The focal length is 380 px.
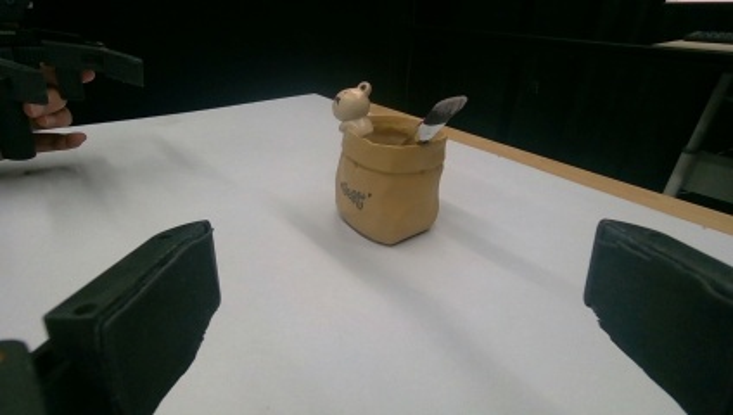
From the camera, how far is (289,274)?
24.8 centimetres

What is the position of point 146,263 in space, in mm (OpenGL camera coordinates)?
(-40, -10, -67)

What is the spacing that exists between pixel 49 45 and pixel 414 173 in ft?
1.08

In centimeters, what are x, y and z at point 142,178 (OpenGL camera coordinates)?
(-21.8, 2.8, -36.5)

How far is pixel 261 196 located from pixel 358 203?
0.12 meters

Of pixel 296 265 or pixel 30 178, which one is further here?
pixel 30 178

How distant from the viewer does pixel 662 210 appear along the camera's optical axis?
1.161ft

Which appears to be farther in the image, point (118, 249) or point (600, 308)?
point (118, 249)

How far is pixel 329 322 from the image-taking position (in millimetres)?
212

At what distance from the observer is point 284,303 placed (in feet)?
0.73

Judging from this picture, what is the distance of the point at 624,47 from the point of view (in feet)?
3.05

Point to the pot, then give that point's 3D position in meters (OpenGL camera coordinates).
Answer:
(391, 184), at (0.017, 0.016, -0.252)

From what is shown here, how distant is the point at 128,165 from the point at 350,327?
324 millimetres

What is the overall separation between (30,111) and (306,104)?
0.38m

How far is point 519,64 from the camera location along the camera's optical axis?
4.590ft

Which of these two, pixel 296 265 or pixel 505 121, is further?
pixel 505 121

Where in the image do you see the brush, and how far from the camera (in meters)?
(439, 114), 0.217 meters

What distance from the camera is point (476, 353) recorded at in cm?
19.6

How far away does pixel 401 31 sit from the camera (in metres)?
1.46
